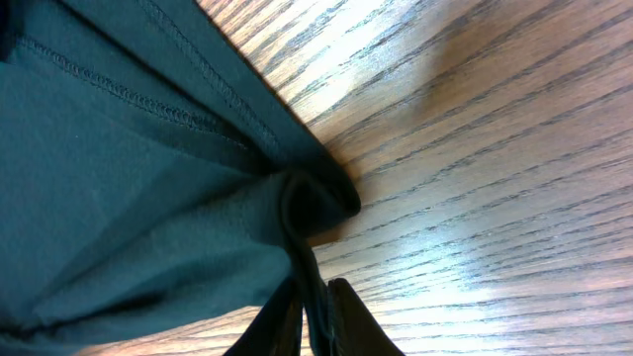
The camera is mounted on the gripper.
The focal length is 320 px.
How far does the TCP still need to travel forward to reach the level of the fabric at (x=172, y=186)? Approximately 6.4 centimetres.
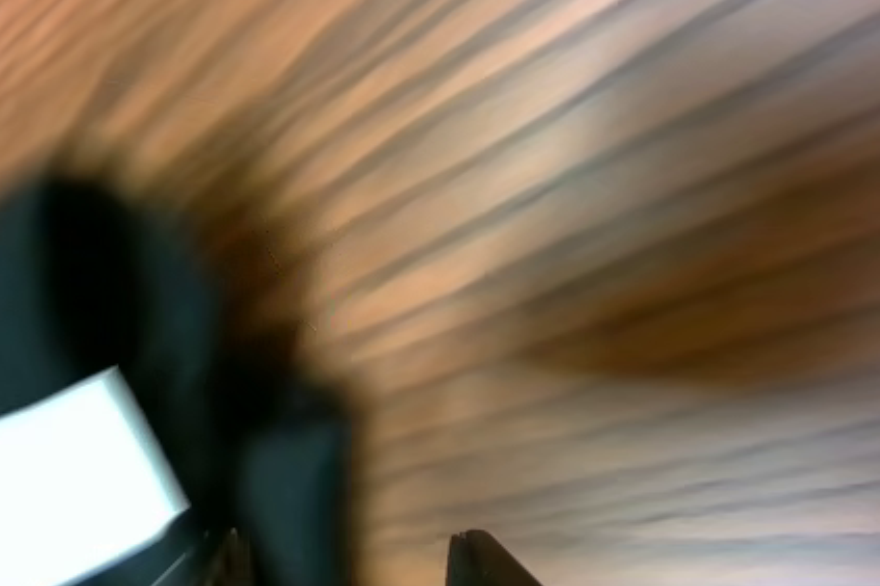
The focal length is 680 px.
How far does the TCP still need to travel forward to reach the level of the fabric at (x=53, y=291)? Approximately 7.8 centimetres.
